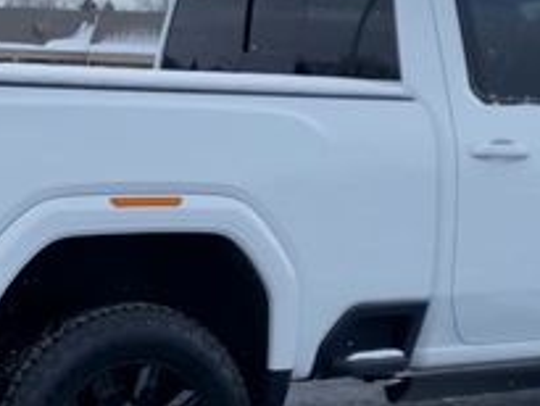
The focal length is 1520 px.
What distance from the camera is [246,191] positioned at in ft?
15.1

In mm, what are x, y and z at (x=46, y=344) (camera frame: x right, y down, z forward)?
(-652, 411, 4415)

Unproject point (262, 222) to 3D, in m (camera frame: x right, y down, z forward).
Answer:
(-0.02, 0.06, 4.64)

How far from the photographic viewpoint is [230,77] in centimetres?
461

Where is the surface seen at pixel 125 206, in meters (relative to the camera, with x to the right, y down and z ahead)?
(-0.42, 0.01, 4.38)

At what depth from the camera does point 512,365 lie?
17.4ft

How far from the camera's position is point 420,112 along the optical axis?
5.01 m

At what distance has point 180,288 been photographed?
194 inches

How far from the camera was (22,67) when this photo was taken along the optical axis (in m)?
4.32

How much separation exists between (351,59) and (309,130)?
0.76 meters

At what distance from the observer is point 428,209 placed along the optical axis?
16.4 feet

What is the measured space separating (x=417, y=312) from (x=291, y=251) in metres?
0.58

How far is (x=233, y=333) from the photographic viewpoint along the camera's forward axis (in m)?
5.02

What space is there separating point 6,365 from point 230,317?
0.80 metres

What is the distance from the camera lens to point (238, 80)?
4603 mm
